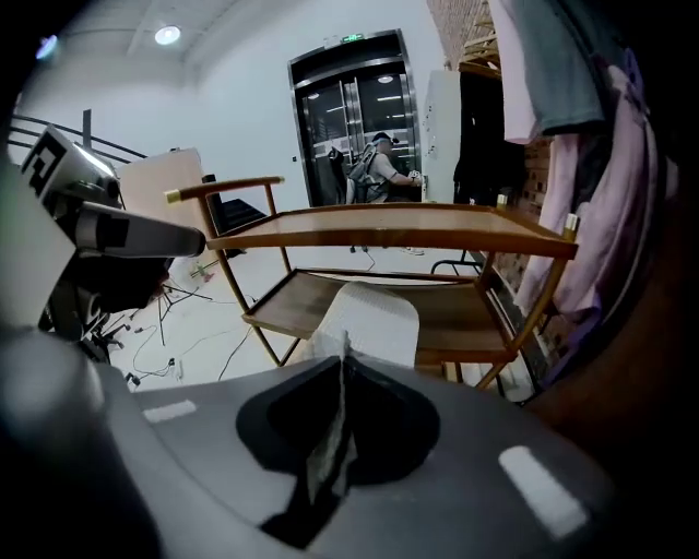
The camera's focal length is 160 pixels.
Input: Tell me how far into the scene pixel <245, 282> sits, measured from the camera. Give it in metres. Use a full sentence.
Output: The camera is separated from pixel <245, 282> by 1.667 m.
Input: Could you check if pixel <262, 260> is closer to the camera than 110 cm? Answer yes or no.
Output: no
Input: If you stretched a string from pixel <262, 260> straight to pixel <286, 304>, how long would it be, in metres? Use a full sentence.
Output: In the real scene, pixel <262, 260> and pixel <286, 304> are separated by 1.924 m, point to point.
